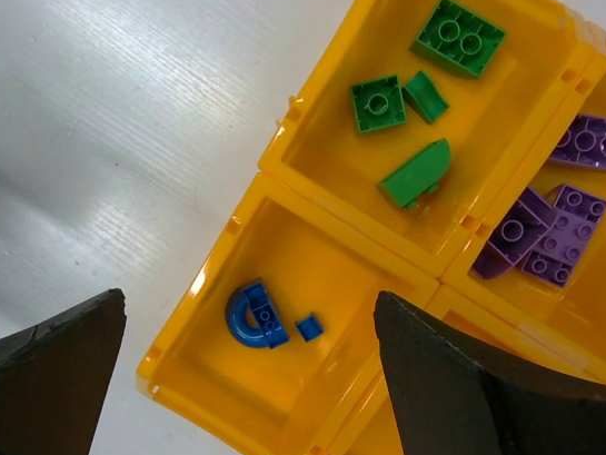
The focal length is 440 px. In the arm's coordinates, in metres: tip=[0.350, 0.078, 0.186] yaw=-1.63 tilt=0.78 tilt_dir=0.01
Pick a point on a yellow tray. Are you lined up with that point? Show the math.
Yellow tray: pixel (272, 166)
Where the gripper would land if it went straight down: (275, 249)
Gap right in the image ≈ 0.003 m
Gap up in the image ≈ 0.054 m
Image right, in the arm's axes = (cos(yaw), sin(yaw)) = (cos(-1.63), sin(-1.63)) = (-0.059, -0.998)
Image up, in the arm's axes = (-sin(yaw), cos(yaw)) = (0.998, -0.059)
Move = gap right × image right + gap up × image up = 0.003 × (-0.059, -0.998) + 0.054 × (0.998, -0.059) = (0.054, -0.006) m
New position = tip + move = (0.350, 0.078) + (0.054, -0.006) = (0.404, 0.072) m
Distance to move = √(0.054² + (-0.006)²) = 0.054 m
Lined up (within 0.02 m)? 0.054 ≥ 0.02, so no
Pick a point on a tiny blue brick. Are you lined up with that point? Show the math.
Tiny blue brick: pixel (309, 329)
Where the gripper would land if it went straight down: (275, 249)
Gap right in the image ≈ 0.026 m
Gap up in the image ≈ -0.059 m
Image right, in the arm's axes = (cos(yaw), sin(yaw)) = (cos(-1.63), sin(-1.63)) = (-0.059, -0.998)
Image up, in the arm's axes = (-sin(yaw), cos(yaw)) = (0.998, -0.059)
Move = gap right × image right + gap up × image up = 0.026 × (-0.059, -0.998) + (-0.059) × (0.998, -0.059) = (-0.060, -0.022) m
New position = tip + move = (0.350, 0.078) + (-0.060, -0.022) = (0.290, 0.056) m
Distance to move = √((-0.060)² + (-0.022)²) = 0.064 m
Lined up (within 0.02 m)? 0.064 ≥ 0.02, so no
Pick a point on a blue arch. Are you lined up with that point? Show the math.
Blue arch: pixel (255, 315)
Where the gripper would land if it went straight down: (275, 249)
Gap right in the image ≈ -0.013 m
Gap up in the image ≈ -0.045 m
Image right, in the arm's axes = (cos(yaw), sin(yaw)) = (cos(-1.63), sin(-1.63)) = (-0.059, -0.998)
Image up, in the arm's axes = (-sin(yaw), cos(yaw)) = (0.998, -0.059)
Move = gap right × image right + gap up × image up = -0.013 × (-0.059, -0.998) + (-0.045) × (0.998, -0.059) = (-0.044, 0.016) m
New position = tip + move = (0.350, 0.078) + (-0.044, 0.016) = (0.306, 0.094) m
Distance to move = √((-0.044)² + 0.016²) = 0.047 m
Lined up (within 0.02 m)? 0.047 ≥ 0.02, so no
